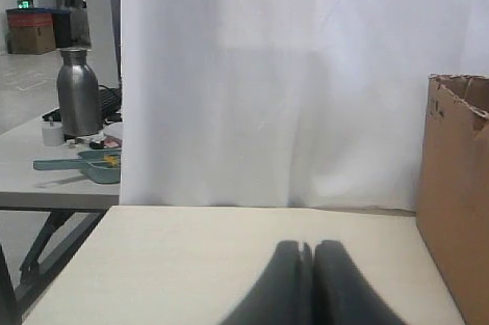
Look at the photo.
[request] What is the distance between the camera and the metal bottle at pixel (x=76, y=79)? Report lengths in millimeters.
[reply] 1018 mm
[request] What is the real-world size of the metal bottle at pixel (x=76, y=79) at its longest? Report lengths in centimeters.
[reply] 17.3 cm
